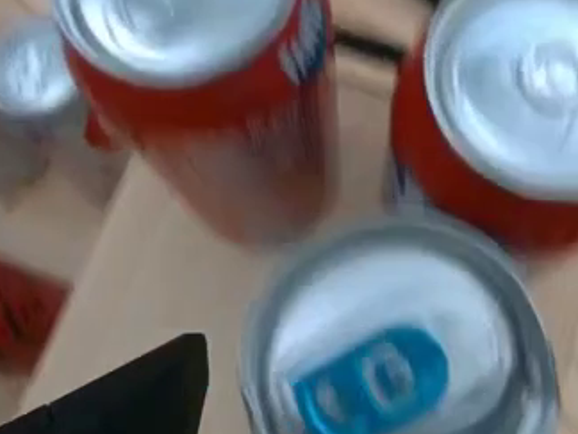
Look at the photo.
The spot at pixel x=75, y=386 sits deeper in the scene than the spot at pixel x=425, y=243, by 4.3 inches.
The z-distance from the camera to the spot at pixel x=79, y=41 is 5.1 inches.
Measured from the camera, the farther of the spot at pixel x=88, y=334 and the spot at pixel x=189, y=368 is the spot at pixel x=88, y=334.
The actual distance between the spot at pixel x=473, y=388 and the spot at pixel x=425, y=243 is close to 1.2 inches.
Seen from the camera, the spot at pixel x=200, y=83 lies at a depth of 4.9 inches.
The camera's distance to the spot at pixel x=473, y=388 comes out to 4.5 inches.
